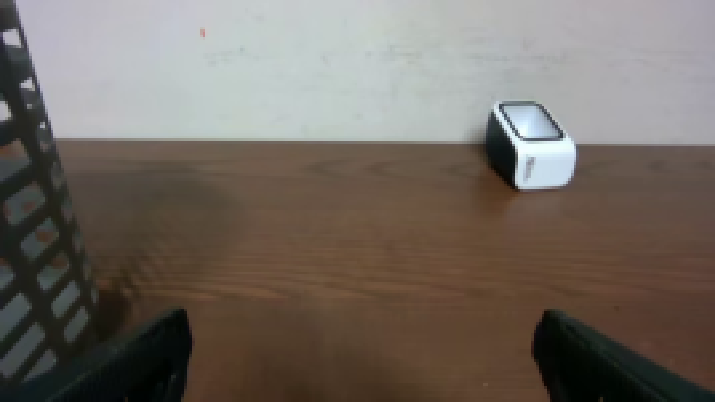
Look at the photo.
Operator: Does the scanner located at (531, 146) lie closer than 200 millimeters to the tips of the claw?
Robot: Nope.
